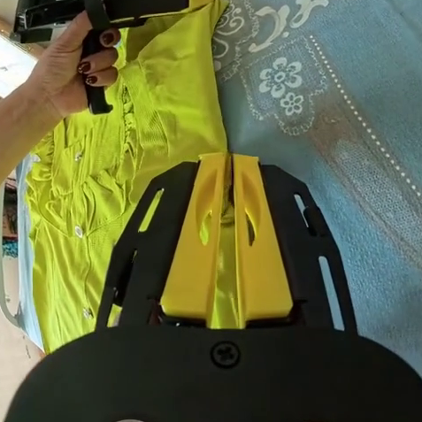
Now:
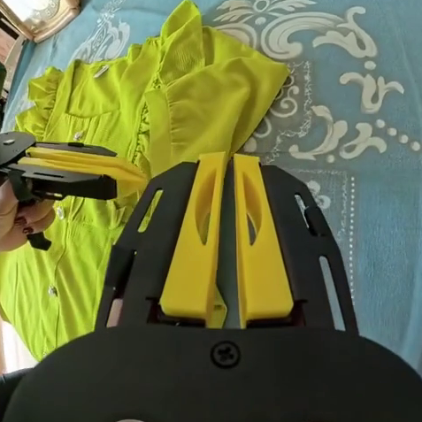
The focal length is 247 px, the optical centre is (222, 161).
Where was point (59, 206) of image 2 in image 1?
[77, 224]
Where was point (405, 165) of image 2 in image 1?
[351, 3]
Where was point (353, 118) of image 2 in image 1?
out of view
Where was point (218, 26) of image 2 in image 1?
hidden
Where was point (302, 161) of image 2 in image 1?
[262, 50]
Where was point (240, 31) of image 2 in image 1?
hidden
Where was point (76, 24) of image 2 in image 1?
hidden
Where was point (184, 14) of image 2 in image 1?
hidden
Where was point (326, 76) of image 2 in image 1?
out of view
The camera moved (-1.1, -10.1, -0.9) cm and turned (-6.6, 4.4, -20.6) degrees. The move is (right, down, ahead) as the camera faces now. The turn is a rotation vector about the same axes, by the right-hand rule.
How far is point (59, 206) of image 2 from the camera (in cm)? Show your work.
In image 1: (77, 224)
Lens distortion: too large to triangulate
Estimated depth ≈ 33.8 cm
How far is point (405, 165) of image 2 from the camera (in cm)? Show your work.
In image 1: (351, 3)
Lens distortion: too large to triangulate
Estimated depth ≈ 15.7 cm
